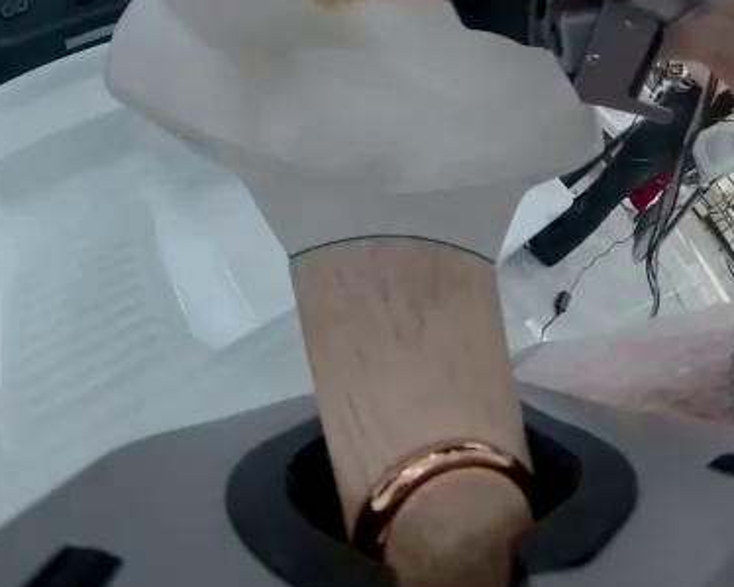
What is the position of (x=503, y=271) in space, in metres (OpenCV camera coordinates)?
(0.625, -0.085, 1.271)

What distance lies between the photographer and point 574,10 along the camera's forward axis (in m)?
0.062

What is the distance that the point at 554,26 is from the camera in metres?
0.072

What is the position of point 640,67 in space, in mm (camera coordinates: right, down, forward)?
(112, -91, 67)

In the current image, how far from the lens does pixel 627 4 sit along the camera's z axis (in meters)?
0.044

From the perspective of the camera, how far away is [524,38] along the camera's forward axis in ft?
0.261

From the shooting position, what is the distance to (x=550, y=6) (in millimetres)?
66

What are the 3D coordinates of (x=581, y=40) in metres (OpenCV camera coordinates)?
(0.081, -0.097, 0.069)

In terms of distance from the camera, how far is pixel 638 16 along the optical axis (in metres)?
0.047

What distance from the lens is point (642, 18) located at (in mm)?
47

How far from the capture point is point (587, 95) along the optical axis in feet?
0.289

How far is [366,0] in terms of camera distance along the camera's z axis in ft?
0.248
